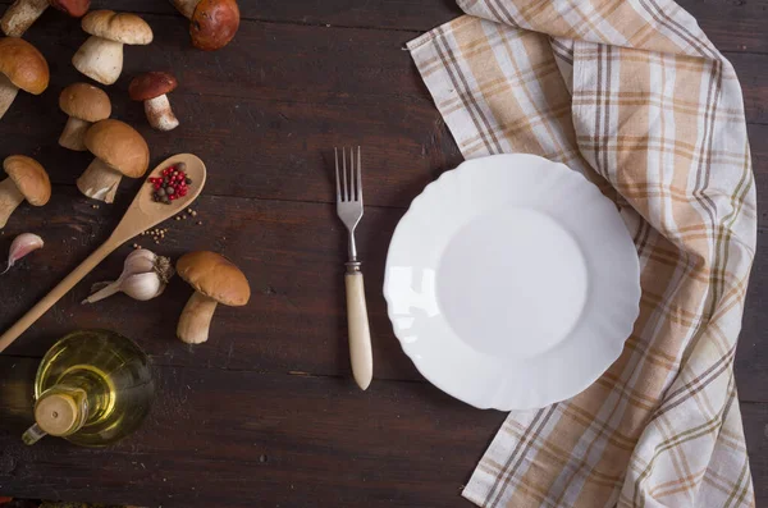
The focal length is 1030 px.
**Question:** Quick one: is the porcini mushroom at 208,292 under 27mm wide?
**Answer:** No.

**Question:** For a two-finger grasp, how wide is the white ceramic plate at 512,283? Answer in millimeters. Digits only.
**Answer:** 220

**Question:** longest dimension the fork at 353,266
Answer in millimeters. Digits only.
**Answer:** 207

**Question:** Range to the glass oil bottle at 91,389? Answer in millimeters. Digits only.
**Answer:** 832

